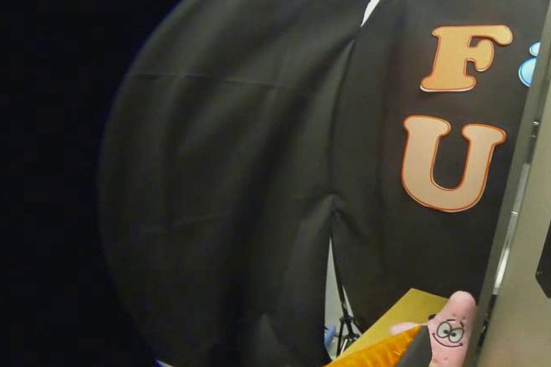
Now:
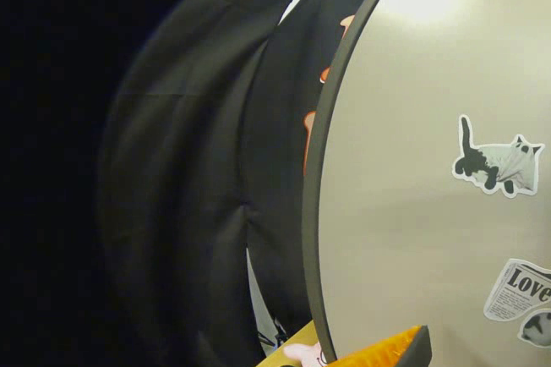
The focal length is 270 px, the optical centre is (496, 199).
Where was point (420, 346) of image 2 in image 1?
on the gripper
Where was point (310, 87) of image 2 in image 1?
[404, 92]
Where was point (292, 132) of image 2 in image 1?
[387, 132]
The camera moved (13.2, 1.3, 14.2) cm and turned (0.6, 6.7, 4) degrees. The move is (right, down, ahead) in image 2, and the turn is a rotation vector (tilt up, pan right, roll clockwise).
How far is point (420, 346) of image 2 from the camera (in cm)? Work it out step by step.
Match in image 1: it moves with the camera, so can't triangulate
Depth ≈ 12.2 cm
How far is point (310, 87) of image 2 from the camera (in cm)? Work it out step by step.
Match in image 1: (404, 92)
Lens distortion: too large to triangulate
Depth ≈ 57.6 cm
